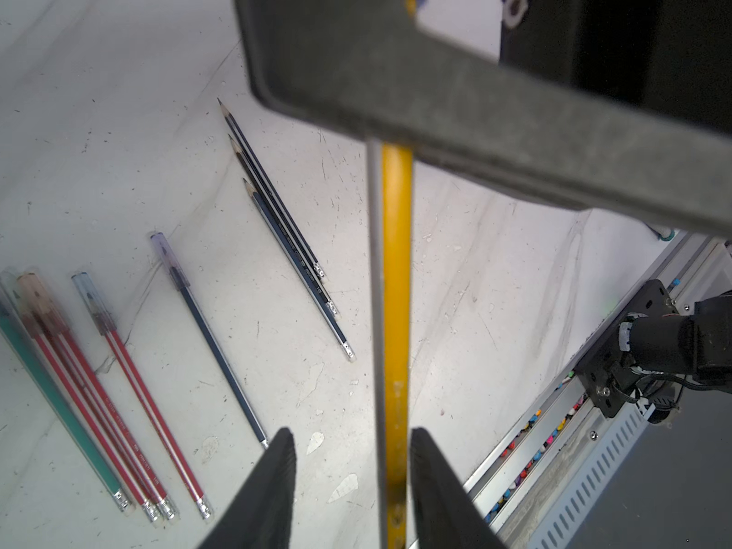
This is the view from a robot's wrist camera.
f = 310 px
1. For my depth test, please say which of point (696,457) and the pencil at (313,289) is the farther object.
Point (696,457).
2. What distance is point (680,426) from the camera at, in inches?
17.0 in.
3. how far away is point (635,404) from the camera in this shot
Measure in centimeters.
40.8 cm.
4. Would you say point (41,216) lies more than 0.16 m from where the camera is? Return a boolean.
True
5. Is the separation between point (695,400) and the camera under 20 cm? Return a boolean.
False
